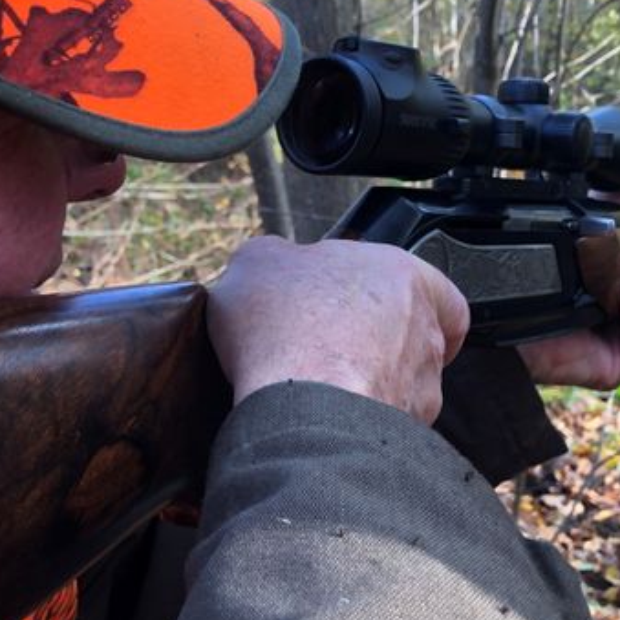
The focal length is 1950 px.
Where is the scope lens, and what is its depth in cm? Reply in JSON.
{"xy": [326, 117], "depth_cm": 81.3}
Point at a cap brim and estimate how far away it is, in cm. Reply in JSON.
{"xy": [128, 50], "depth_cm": 64.3}
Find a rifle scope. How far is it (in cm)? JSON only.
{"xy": [454, 125], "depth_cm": 82.7}
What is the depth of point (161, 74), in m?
0.647
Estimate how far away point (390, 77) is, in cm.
79.3
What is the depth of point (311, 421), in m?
0.627
